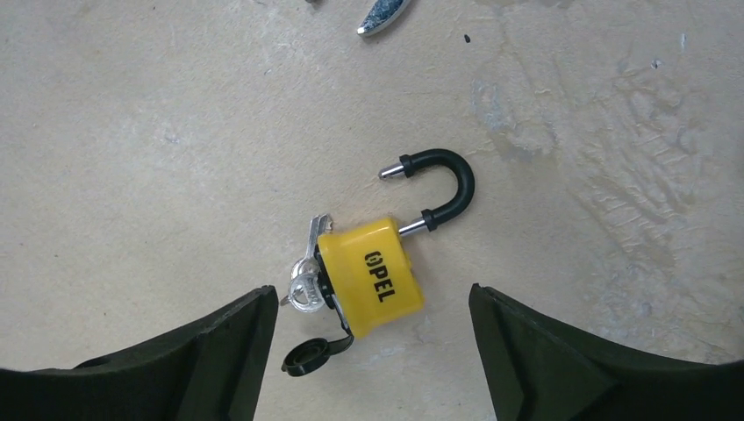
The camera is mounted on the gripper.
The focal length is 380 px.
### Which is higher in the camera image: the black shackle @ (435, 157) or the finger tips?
the black shackle @ (435, 157)

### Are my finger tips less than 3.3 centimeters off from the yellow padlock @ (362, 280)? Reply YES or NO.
YES

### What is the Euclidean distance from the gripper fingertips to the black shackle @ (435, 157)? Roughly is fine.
7 centimeters

